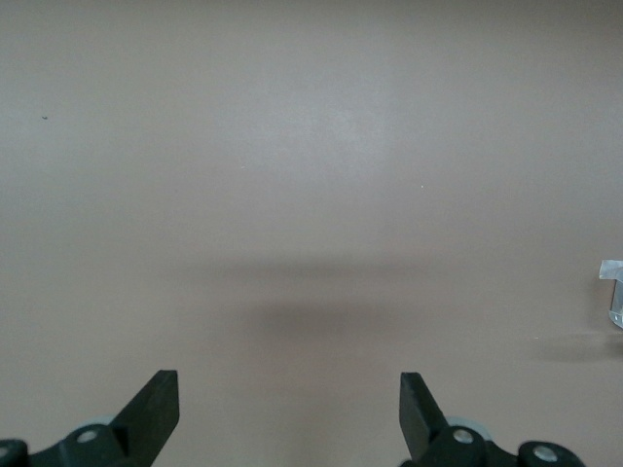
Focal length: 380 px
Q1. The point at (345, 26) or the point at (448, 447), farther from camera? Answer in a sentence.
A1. Looking at the point at (345, 26) and the point at (448, 447), the one further back is the point at (345, 26).

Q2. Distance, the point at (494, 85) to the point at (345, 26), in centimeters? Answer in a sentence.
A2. The straight-line distance between the point at (494, 85) and the point at (345, 26) is 23.5 centimeters.

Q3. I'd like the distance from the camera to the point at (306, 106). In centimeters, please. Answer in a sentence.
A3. The picture puts the point at (306, 106) at a depth of 56.3 centimeters.

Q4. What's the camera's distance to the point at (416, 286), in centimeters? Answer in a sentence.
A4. The picture puts the point at (416, 286) at a depth of 59.9 centimeters.

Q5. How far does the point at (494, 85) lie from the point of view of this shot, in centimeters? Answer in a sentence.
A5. The point at (494, 85) sits 55.1 centimeters from the camera.

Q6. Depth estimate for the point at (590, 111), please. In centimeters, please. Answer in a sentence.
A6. From the viewpoint of this photo, the point at (590, 111) is 55.3 centimeters away.

